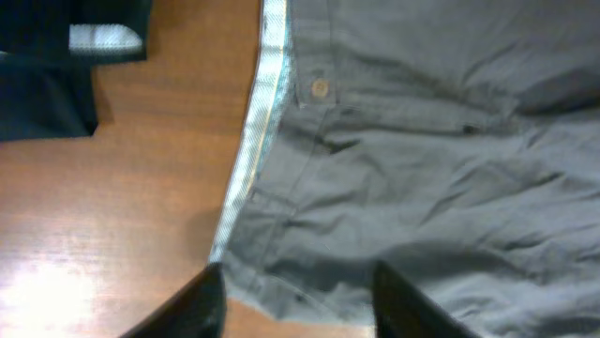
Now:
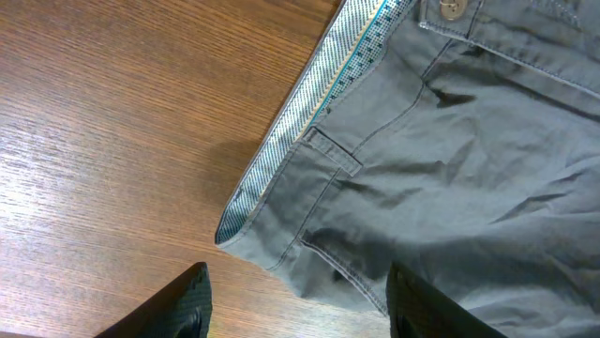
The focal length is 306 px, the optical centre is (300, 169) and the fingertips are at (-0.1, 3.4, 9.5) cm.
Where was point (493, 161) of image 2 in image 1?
[393, 181]
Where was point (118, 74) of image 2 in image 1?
[117, 184]
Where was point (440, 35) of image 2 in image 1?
[319, 107]
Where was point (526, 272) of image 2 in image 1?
[462, 262]
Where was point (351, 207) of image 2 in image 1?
[297, 239]
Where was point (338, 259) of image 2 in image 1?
[293, 282]
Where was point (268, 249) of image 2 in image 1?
[237, 284]
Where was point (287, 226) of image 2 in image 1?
[249, 264]
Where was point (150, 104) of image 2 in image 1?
[141, 199]
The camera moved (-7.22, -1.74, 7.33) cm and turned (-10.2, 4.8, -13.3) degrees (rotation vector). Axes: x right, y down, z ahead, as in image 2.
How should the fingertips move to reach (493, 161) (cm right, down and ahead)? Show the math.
Same point in image 1: (393, 181)
Lens distortion: small
Without the rotation = (393, 181) rotated by (10.2, -4.8, 13.3) degrees = (367, 145)
Parallax in x = 367 − 493 = -126 px
Pixels from centre = 367 − 300 = 67 px
Depth = (focal length × move right − pixels from centre × move ahead) ÷ parallax = (306 × (-7.22) − 67 × 7.33) ÷ (-126) = (-2209.32 − 491.11) ÷ (-126) = -2700.43 ÷ (-126) = 21.4 cm
Right of the camera ≈ 13.7 cm
Down from the camera ≈ -0.6 cm
From the fingertips = (right, down, depth) − fingertips = (13.7, -0.6, 21.4) − (-0.1, 3.4, 9.5) = (13.8, -4.0, 11.9) cm
Would closing now pinch that exact spot? no
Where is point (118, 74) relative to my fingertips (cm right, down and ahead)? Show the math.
Same point in image 1: (117, 184)
Lens distortion: small
Without the rotation = (117, 184) rotated by (10.2, -4.8, 13.3) degrees = (84, 80)
Parallax in x = 84 − 118 = -34 px
Pixels from centre = 84 − 300 = -216 px
Depth = (focal length × move right − pixels from centre × move ahead) ÷ parallax = (306 × (-7.22) − (-216) × 7.33) ÷ (-34) = (-2209.32 − (-1583.28)) ÷ (-34) = -626.04 ÷ (-34) = 18.4 cm
Right of the camera ≈ -11.1 cm
Down from the camera ≈ -5.8 cm
From the fingertips = (right, down, depth) − fingertips = (-11.1, -5.8, 18.4) − (-0.1, 3.4, 9.5) = (-11.0, -9.2, 8.9) cm
Would closing now pinch that exact spot? no
